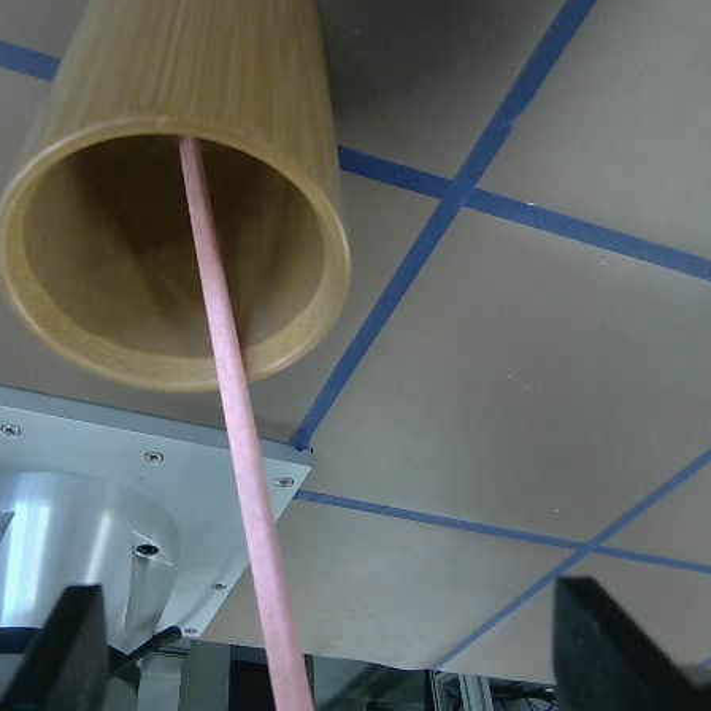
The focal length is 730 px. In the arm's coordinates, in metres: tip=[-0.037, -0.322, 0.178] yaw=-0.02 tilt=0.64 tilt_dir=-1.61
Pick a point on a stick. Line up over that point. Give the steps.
Stick: at (237, 427)
Spot straight below the gripper: (300, 171)
Error right in the picture ≈ -0.019 m
Error up in the picture ≈ 0.021 m (measured parallel to the ground, though from here the point appears below the landing spot)
Picture right, in the arm's axes = (cos(yaw), sin(yaw)) = (cos(-0.02), sin(-0.02)) = (1.000, -0.020)
Picture up, in the arm's axes = (-sin(yaw), cos(yaw)) = (0.020, 1.000)
Move = error right * picture right + error up * picture up = -0.019 * (1.000, -0.020) + 0.021 * (0.020, 1.000) = (-0.019, 0.021) m
New position = tip + move = (-0.037, -0.322) + (-0.019, 0.021) = (-0.056, -0.301) m
Length of the move = sqrt((-0.019)^2 + 0.021^2) = 0.028 m
Lined up before moving (within 0.02 m)? 0.028 >= 0.02, so no
